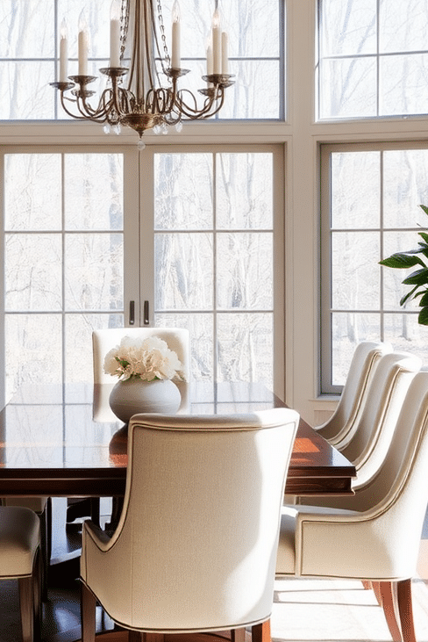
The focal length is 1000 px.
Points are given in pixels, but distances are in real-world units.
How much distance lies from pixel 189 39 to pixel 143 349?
3.52 meters

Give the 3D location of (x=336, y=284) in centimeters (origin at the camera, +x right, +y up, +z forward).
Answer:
(76, 23, 637)

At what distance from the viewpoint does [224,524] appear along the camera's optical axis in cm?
248

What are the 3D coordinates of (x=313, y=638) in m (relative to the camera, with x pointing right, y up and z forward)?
(0.34, -1.09, 3.52)

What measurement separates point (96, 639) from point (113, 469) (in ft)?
2.26

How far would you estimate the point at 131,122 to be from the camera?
3446 millimetres

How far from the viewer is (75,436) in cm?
324

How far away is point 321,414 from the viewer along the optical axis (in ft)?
20.5

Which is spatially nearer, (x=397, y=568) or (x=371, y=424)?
(x=397, y=568)

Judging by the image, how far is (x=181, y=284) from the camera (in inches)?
247

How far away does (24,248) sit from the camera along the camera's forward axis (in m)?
6.20

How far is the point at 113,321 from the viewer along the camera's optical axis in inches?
246

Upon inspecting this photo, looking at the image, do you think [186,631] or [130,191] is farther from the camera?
[130,191]

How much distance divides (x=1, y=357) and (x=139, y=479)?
155 inches

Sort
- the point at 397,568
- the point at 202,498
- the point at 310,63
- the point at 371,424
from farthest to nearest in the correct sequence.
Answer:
the point at 310,63 > the point at 371,424 > the point at 397,568 > the point at 202,498

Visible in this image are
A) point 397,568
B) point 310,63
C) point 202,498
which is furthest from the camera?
point 310,63

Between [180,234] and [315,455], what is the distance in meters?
3.45

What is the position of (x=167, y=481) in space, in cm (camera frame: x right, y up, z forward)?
(-11, -38, 242)

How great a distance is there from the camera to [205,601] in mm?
2528

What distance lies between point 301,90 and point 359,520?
3767mm

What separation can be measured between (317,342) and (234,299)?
58 centimetres

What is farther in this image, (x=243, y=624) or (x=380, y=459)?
(x=380, y=459)

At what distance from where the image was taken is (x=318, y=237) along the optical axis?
632cm
